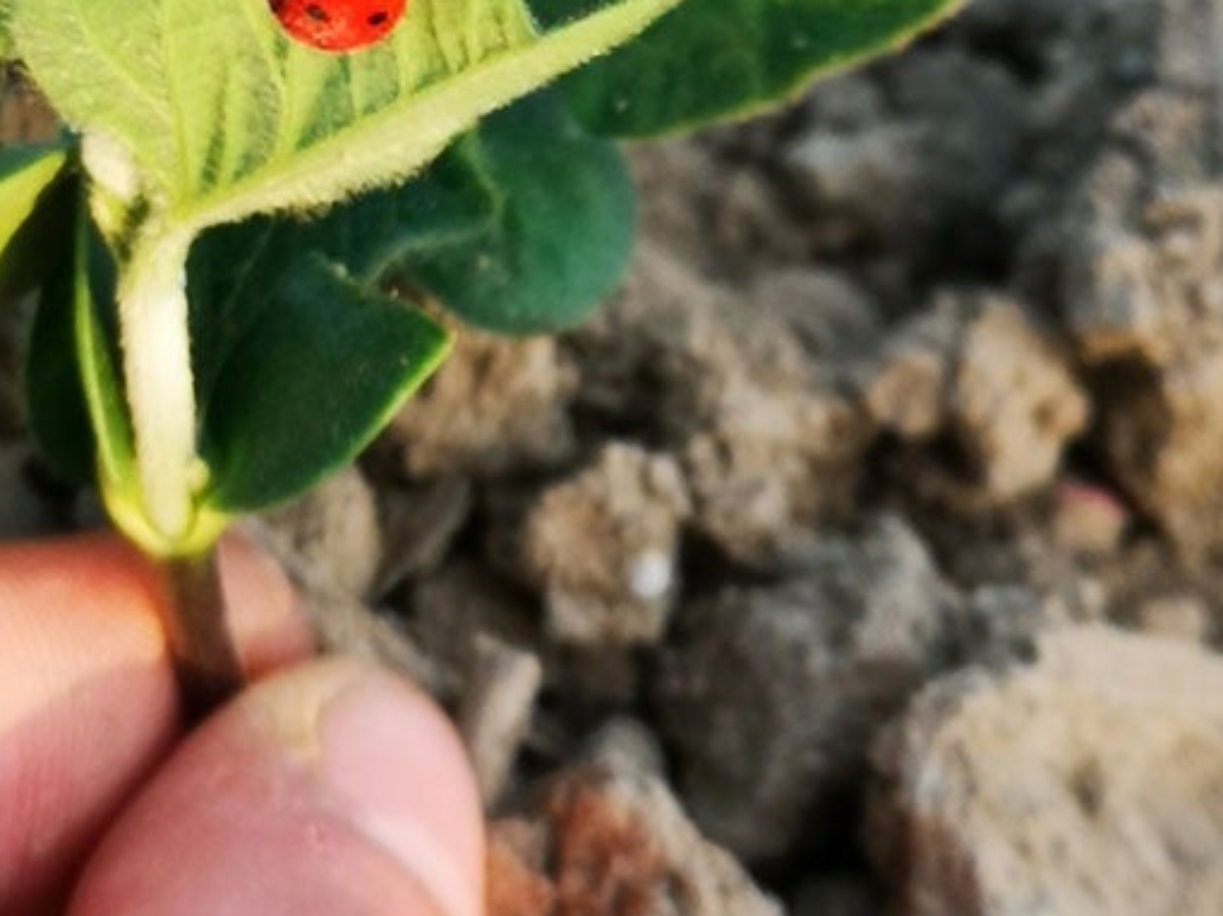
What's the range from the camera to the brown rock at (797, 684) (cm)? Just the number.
20.1
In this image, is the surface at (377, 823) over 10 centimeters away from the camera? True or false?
true
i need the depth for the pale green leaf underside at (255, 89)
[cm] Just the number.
15.6
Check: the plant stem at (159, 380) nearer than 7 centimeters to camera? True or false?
false
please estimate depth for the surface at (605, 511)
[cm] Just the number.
20.6
